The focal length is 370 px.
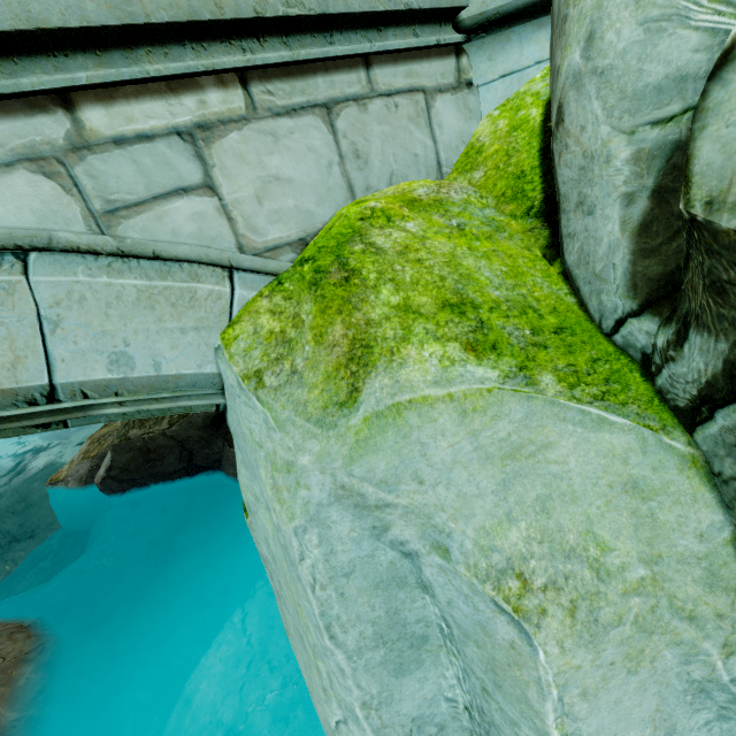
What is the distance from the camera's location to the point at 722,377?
1124mm

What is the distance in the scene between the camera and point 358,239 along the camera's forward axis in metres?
1.96

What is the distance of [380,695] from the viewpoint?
1.83 metres

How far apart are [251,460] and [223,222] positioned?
131 cm

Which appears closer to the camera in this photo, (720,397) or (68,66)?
(720,397)

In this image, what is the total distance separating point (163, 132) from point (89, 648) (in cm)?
674

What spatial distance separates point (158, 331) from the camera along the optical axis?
1.82 meters

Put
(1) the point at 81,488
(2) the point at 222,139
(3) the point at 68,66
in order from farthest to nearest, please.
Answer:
(1) the point at 81,488, (2) the point at 222,139, (3) the point at 68,66

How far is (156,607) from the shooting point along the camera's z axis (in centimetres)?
559

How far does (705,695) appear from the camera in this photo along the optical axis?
56.7 inches

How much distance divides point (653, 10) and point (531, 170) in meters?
1.31

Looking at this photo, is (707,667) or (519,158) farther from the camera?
(519,158)

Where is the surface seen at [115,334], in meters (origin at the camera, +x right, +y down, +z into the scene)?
(-1.18, -0.16, 1.73)

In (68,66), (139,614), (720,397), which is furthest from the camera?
(139,614)

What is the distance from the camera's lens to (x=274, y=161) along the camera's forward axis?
2084 mm

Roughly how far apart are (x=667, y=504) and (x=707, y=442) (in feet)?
0.88

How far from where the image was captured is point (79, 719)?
4375mm

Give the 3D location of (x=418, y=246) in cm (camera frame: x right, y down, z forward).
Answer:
(26, -63, 192)

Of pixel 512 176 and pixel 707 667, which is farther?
pixel 512 176

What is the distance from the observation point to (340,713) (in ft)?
6.59

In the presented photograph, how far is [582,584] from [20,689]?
22.3ft

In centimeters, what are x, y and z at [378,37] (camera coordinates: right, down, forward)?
(7, -202, 225)

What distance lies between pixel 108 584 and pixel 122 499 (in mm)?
2275
